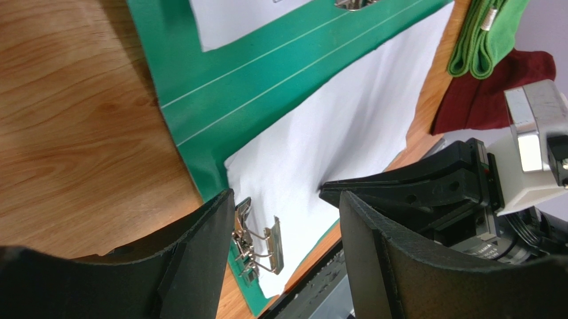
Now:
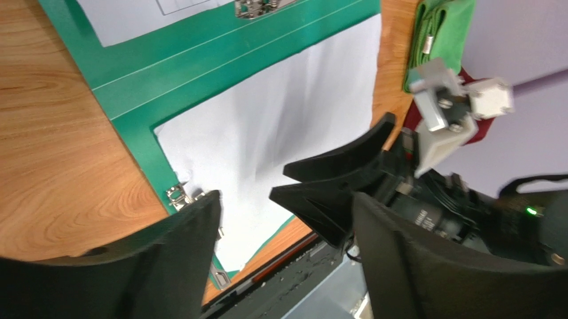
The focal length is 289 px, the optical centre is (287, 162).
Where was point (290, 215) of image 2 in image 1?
[329, 228]
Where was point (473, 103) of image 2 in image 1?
out of view
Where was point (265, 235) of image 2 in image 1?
[304, 254]
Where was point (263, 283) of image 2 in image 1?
[296, 295]
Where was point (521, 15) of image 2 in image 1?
out of view
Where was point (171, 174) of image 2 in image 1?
hidden
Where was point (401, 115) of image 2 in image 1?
[442, 101]
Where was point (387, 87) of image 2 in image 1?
[438, 74]
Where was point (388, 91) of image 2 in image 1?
[439, 78]
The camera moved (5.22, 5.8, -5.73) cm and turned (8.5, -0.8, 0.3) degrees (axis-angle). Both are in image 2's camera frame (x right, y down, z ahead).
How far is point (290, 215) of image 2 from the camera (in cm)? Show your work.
Same point in image 1: (329, 228)
Lens distortion: small
With the camera's turn undone = (329, 228) rotated by (-8.5, 0.8, -0.3) degrees = (336, 275)
Shift in y = 275 - 215 = 60 px
Pixels from centre = 275 - 162 = 113 px
Depth = (focal length * move down - pixels from centre * move ahead) / shift = (289 * 5.8 - 113 * (-5.73)) / 60 = (1676.2 - (-647.49)) / 60 = 2323.69 / 60 = 38.7 cm
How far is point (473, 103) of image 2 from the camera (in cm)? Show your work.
Same point in image 1: out of view, so can't triangulate
Depth ~ 17.2 cm
